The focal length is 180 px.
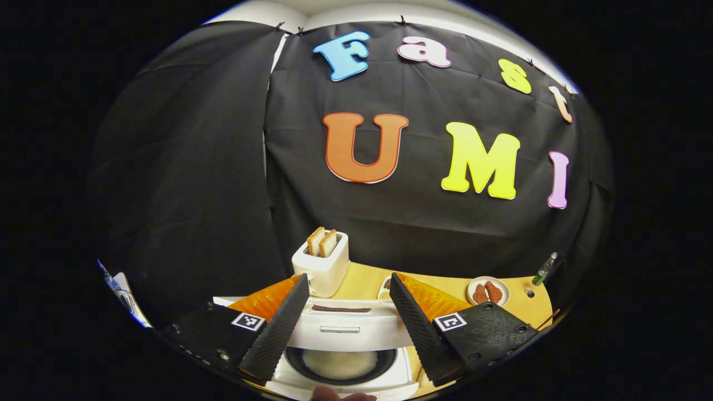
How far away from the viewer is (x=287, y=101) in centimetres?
57.1

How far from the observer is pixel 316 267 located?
0.404 meters

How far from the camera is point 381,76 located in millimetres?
496

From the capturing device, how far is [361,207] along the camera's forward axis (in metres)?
0.644

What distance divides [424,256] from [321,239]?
16.27 inches

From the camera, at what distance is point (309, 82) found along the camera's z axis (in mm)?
550

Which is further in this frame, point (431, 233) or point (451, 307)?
point (431, 233)

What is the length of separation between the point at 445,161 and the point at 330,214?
47.8 centimetres

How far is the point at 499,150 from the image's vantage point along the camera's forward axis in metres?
0.468

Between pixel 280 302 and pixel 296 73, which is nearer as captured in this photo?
pixel 280 302

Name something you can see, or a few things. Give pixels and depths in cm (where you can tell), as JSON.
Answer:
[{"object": "toaster", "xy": [325, 265], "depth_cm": 41.0}, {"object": "rice cooker", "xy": [341, 364]}]

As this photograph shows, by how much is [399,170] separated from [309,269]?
450 mm

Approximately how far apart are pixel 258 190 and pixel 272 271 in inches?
17.90

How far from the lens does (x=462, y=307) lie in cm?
7.8

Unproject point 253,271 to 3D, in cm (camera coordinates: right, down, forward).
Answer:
(-46.5, 35.2, 65.4)

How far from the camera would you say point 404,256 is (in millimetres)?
657

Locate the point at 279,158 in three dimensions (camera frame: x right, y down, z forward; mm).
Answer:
(-305, -202, 639)

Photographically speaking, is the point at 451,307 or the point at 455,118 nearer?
the point at 451,307
